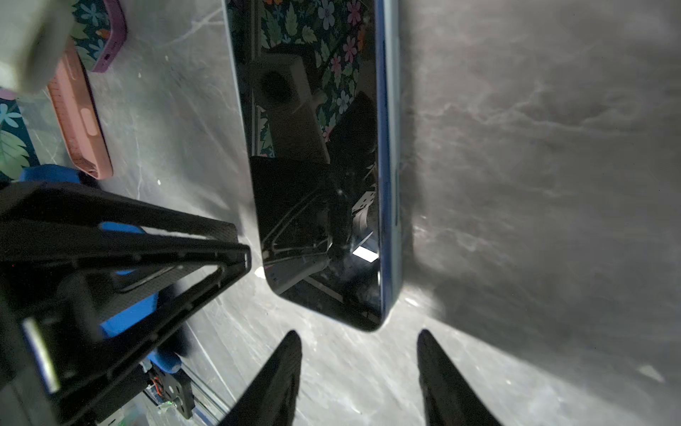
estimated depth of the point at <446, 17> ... 7.4 cm
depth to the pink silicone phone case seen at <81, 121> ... 20.9 cm
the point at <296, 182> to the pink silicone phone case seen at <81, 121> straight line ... 25.0 cm
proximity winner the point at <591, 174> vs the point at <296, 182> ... the point at <591, 174>
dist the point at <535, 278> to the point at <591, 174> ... 3.5 cm
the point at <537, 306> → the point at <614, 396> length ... 3.6 cm
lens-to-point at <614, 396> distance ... 8.0 cm
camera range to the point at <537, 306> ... 8.4 cm
